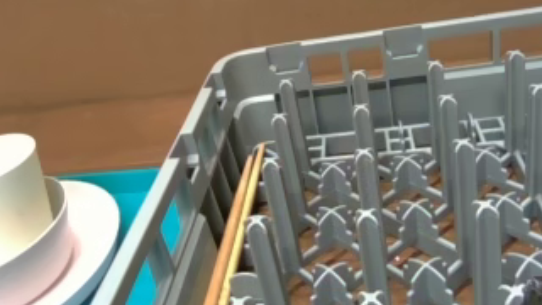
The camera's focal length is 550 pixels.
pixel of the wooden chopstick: (217, 282)
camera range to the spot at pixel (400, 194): 398 mm
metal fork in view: false
